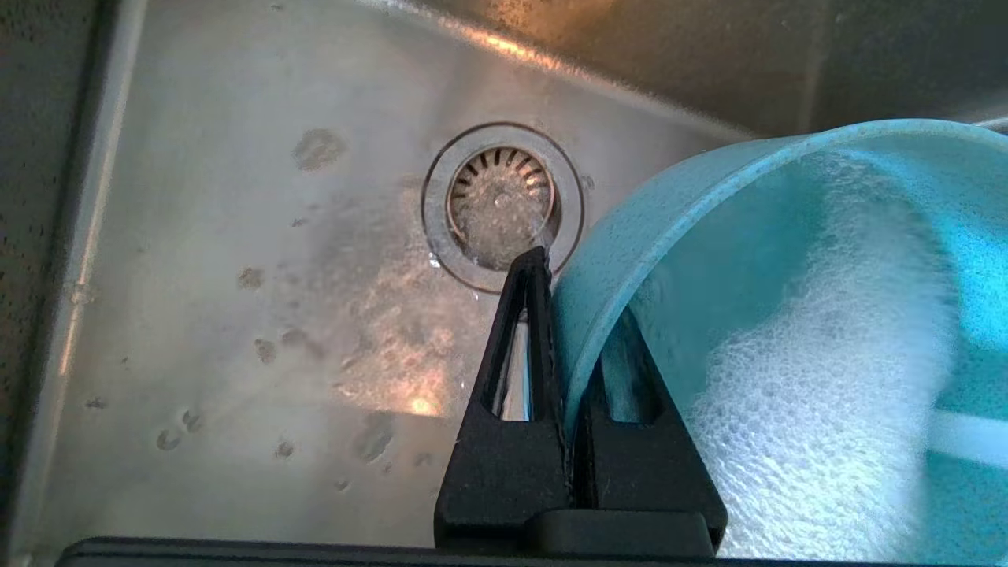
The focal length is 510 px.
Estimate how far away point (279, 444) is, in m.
0.30
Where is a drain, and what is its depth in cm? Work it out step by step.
Pixel: (502, 190)
Edge pixels: (425, 229), (576, 179)
Size in the image = sqrt((576 - 425)^2 + (229 - 179)^2) = 159 px
Real size: about 10.9 cm
Distance from the camera = focal length * real size / size in the image = 510 * 10.9 / 159 = 35.0 cm
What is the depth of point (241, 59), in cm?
28.7
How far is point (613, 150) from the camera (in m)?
0.36
